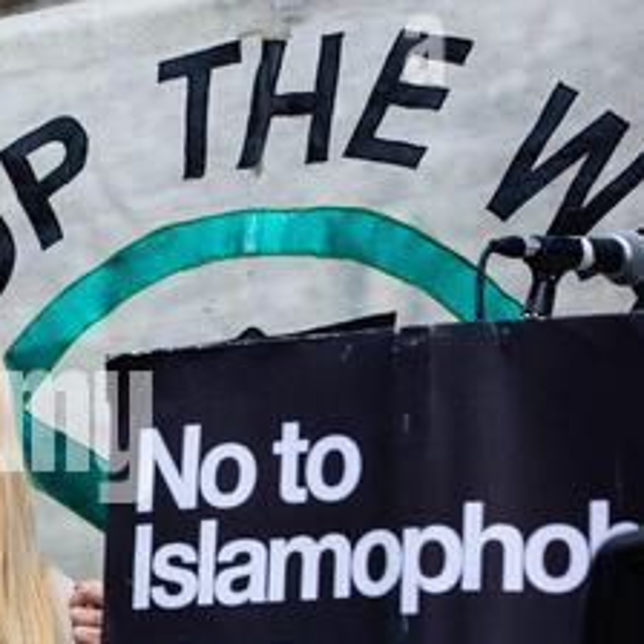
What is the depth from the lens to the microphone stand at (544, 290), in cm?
568.8
